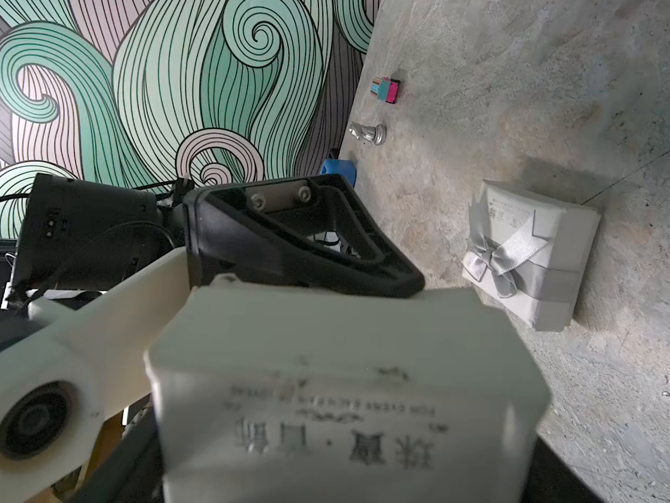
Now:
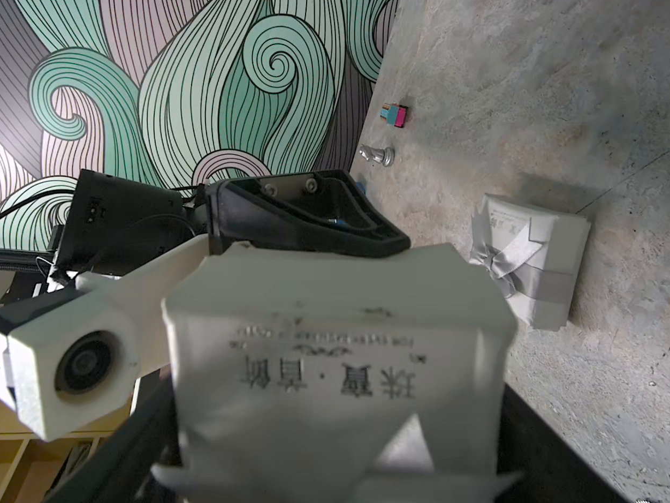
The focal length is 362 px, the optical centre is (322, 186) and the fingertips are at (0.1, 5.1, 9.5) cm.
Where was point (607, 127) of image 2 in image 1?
[623, 107]
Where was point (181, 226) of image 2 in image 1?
[157, 234]
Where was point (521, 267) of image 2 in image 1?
[523, 264]
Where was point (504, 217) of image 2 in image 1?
[505, 208]
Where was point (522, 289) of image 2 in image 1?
[523, 288]
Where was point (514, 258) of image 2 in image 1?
[515, 255]
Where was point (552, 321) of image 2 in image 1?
[555, 321]
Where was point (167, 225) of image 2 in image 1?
[140, 233]
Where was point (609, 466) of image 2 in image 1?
[614, 475]
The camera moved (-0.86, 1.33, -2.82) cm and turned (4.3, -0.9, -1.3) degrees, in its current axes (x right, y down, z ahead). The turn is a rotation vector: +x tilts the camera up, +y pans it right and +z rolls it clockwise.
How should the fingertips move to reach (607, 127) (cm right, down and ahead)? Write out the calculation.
Match in image 1: (623, 107)
Lens distortion: small
With the camera's turn undone = (623, 107) rotated by (-4.3, 0.9, 1.3) degrees = (630, 141)
Disparity in x = 630 - 607 = 23 px
Pixels from centre = 630 - 322 = 308 px
Depth = (focal length × move right - pixels from centre × move ahead) / disparity = (362 × (-0.86) - 308 × (-2.82)) / 23 = (-311.32 - (-868.56)) / 23 = 557.24 / 23 = 24.2 cm
Right of the camera ≈ 19.1 cm
Down from the camera ≈ -3.7 cm
From the fingertips = (right, down, depth) - fingertips = (19.1, -3.7, 24.2) - (0.1, 5.1, 9.5) = (19.0, -8.8, 14.7) cm
Between the fingers? no
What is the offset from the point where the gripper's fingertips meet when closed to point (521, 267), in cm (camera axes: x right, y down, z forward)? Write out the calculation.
Match in image 1: (523, 264)
Lens distortion: small
With the camera's turn undone = (523, 264) rotated by (-4.3, 0.9, 1.3) degrees = (532, 299)
Disparity in y = 299 - 267 = 32 px
Pixels from centre = 299 - 186 = 113 px
Depth = (focal length × move down - pixels from centre × move ahead) / disparity = (362 × 1.33 - 113 × (-2.82)) / 32 = (481.46 - (-318.66)) / 32 = 800.12 / 32 = 25.0 cm
Right of the camera ≈ 13.8 cm
Down from the camera ≈ 5.2 cm
From the fingertips = (right, down, depth) - fingertips = (13.8, 5.2, 25.0) - (0.1, 5.1, 9.5) = (13.7, 0.1, 15.5) cm
Between the fingers? no
